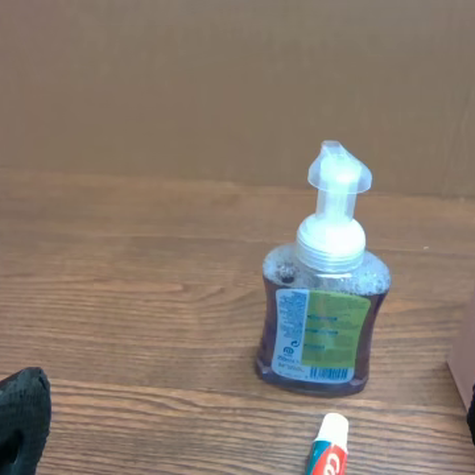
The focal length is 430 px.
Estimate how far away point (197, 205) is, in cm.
55.9
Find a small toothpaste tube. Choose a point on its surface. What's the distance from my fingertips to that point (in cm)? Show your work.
Where the fingertips would meet: pixel (260, 391), depth ≈ 9.5 cm
Small toothpaste tube: pixel (329, 453), depth ≈ 24.8 cm
Ahead = object depth - fingertip depth = 24.8 - 9.5 = 15.3 cm
Right of the fingertips ≈ 3.9 cm
Down from the fingertips ≈ 9.0 cm
Distance = sqrt(ahead^2 + right^2 + down^2) = sqrt(15.3^2 + 3.9^2 + 9.0^2) = 18.2 cm
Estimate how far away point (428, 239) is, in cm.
51.0
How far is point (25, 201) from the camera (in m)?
0.546
